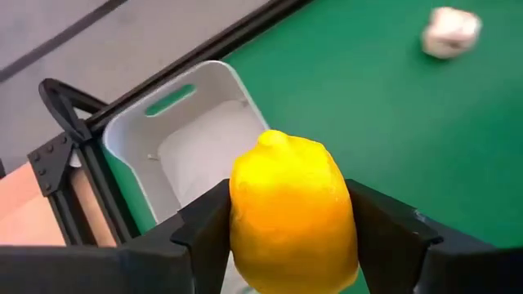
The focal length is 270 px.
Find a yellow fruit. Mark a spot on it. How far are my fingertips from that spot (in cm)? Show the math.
Where the fingertips would meet: at (288, 196), depth ≈ 11.0 cm
Yellow fruit: at (292, 228), depth ≈ 8.2 cm
Forward = object depth − fingertip depth = 8.2 − 11.0 = -2.8 cm
Right of the fingertips ≈ -0.1 cm
Down from the fingertips ≈ 0.5 cm
Straight-line distance = √(forward² + right² + down²) = √((-2.8)² + (-0.1)² + 0.5²) = 2.8 cm
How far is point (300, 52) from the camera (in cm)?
31.7
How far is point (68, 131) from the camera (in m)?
0.310
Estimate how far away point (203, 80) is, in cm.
25.9
